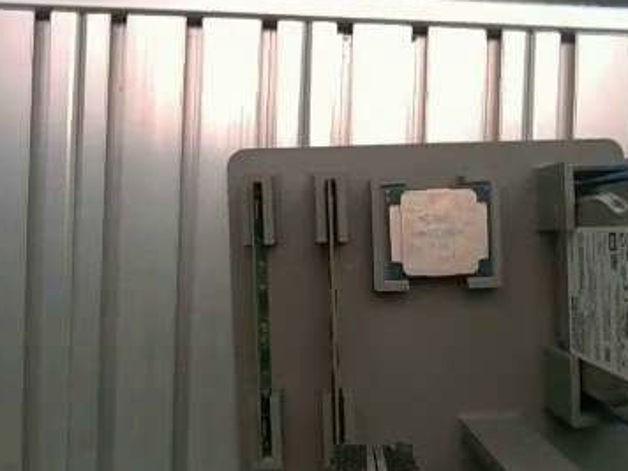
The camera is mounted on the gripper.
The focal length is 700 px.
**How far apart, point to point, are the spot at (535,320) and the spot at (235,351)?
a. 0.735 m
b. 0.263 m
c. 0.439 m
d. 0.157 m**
d.

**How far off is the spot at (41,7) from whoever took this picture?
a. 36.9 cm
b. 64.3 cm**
a.

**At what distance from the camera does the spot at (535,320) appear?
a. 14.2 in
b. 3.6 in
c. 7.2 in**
a.

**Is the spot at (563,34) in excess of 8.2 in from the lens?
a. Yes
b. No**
a.

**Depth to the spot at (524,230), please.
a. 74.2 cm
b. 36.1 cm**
b.

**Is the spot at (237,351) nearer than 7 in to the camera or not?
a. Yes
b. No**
b.

